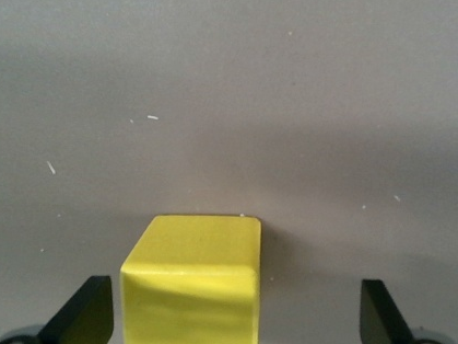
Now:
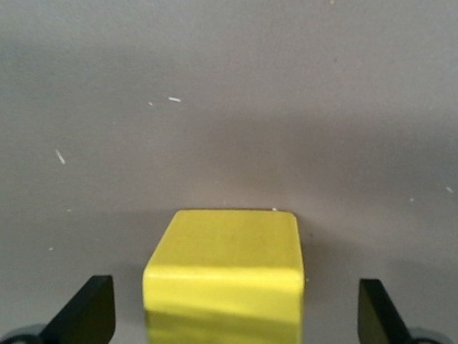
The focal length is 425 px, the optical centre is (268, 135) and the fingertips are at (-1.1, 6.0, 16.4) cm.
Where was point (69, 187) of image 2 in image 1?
[59, 195]
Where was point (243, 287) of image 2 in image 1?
[206, 281]
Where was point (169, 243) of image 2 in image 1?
[145, 244]
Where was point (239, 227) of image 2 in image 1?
[208, 230]
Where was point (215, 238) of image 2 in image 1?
[186, 240]
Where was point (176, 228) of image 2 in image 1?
[152, 231]
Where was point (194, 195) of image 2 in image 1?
[169, 202]
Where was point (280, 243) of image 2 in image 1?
[242, 245]
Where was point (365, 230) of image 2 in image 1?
[323, 234]
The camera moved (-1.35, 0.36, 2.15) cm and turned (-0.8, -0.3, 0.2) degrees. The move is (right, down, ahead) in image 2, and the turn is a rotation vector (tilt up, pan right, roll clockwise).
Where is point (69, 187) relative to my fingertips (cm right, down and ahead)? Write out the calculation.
Match in image 1: (59, 195)
Lens distortion: small
Corrected for the turn = (59, 195) rotated by (0.8, 0.3, -0.2) degrees = (62, 190)
Disparity in x = 62 − 69 = -7 px, too small to triangulate
Depth ≈ 17.6 cm
Right of the camera = (x − centre x) × depth ÷ focal length = (69 − 268) × 17.6 ÷ 425 = -8.2 cm
Down from the camera = (y − centre y) × depth ÷ focal length = (187 − 135) × 17.6 ÷ 425 = 2.2 cm
Offset = (right, down, depth) − fingertips = (-8.2, 2.2, 17.6) − (-1.1, 6.0, 16.4) = (-7.1, -3.8, 1.2) cm
Between the fingers? no
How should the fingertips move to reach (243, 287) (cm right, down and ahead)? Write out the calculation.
Match in image 1: (206, 281)
Lens distortion: small
Corrected for the turn = (206, 281) rotated by (0.8, 0.3, -0.2) degrees = (209, 275)
Disparity in x = 209 − 243 = -34 px
Pixels from centre = 209 − 268 = -59 px
Depth = (focal length × move right − pixels from centre × move ahead) ÷ disparity = (425 × (-1.35) − (-59) × 2.15) ÷ (-34) = (-573.75 − (-126.85)) ÷ (-34) = -446.9 ÷ (-34) = 13.1 cm
Right of the camera = (x − centre x) × depth ÷ focal length = (243 − 268) × 13.1 ÷ 425 = -0.8 cm
Down from the camera = (y − centre y) × depth ÷ focal length = (287 − 135) × 13.1 ÷ 425 = 4.7 cm
Offset = (right, down, depth) − fingertips = (-0.8, 4.7, 13.1) − (-1.1, 6.0, 16.4) = (0.3, -1.3, -3.3) cm
Between the fingers? maybe
